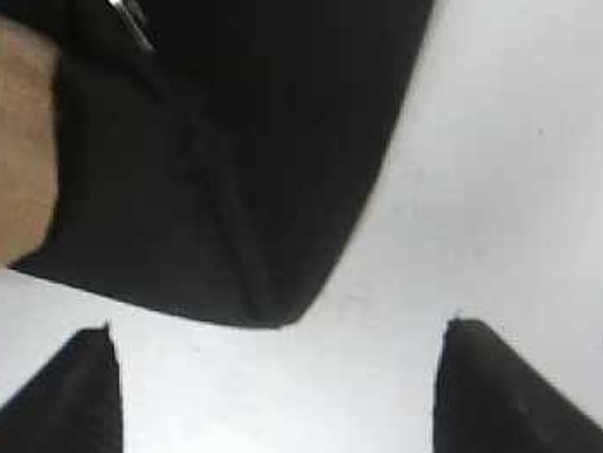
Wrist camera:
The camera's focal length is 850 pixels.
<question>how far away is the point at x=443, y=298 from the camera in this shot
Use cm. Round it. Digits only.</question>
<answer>31</answer>
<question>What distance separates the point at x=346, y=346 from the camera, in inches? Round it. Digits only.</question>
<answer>12</answer>
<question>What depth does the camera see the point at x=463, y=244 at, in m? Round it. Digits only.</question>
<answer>0.30</answer>
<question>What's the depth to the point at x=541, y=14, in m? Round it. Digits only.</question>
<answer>0.30</answer>
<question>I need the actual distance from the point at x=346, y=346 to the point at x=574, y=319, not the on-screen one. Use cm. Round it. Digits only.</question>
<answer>8</answer>
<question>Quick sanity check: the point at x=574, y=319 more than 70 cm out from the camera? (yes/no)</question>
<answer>No</answer>
